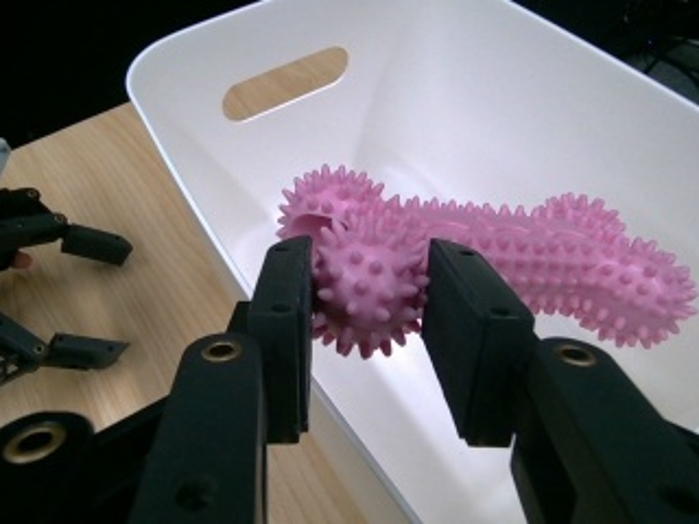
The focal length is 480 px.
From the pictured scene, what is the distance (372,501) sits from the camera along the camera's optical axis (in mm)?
153

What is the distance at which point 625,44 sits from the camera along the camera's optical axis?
134.3 centimetres

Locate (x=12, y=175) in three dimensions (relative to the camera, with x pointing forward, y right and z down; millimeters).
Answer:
(370, -272, -70)

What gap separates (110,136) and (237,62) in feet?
0.69

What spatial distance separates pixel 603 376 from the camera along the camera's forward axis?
0.07m

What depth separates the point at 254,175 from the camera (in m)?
0.30

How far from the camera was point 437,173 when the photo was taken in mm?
335

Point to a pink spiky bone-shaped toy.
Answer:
(490, 256)

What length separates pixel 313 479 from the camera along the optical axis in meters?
0.25

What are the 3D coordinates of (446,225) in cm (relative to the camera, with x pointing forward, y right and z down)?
(14.3, 2.9, -1.1)

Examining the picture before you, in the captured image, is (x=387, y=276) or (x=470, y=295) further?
(x=387, y=276)

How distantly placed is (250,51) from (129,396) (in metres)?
0.20

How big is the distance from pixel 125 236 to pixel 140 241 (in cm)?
1.3

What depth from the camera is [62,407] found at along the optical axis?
0.27 meters

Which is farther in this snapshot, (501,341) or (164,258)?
(164,258)

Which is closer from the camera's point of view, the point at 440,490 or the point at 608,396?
the point at 608,396

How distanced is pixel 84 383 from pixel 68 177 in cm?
17.9

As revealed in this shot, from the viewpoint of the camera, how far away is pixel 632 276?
12.3cm
